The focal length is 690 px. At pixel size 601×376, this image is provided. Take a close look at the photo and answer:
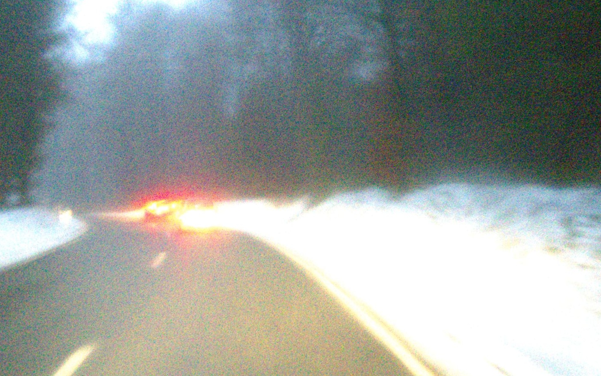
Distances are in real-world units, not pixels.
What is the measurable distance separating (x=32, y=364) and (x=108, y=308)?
3027mm

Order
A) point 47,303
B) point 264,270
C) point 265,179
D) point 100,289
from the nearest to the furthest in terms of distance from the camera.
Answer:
point 47,303 < point 100,289 < point 264,270 < point 265,179

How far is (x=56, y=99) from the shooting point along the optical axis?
39661 millimetres

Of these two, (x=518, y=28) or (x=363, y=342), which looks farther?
(x=518, y=28)

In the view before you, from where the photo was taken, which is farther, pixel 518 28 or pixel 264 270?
pixel 518 28

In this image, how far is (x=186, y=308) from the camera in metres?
8.98

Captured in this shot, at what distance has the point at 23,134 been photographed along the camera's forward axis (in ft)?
126

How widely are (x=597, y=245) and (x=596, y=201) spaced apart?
212cm

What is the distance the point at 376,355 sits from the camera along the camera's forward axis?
6.39 metres

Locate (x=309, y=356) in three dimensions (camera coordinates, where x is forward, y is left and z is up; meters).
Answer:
(6.52, -0.09, -1.51)

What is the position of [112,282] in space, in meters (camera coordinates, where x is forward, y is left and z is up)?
(11.89, 3.28, -1.57)

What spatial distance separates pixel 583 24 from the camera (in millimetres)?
13255

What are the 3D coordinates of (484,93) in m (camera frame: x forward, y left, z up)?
(19.44, -5.11, 2.50)

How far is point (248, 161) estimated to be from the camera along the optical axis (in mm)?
53083

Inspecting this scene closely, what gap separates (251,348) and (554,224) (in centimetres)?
587

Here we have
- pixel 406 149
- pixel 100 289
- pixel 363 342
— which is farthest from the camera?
pixel 406 149

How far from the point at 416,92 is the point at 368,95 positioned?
5.63ft

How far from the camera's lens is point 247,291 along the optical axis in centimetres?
1061

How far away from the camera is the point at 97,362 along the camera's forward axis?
6151 mm

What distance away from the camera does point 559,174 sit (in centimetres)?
1355

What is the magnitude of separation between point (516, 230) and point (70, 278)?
8.02 metres

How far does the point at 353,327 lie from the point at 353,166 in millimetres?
22225
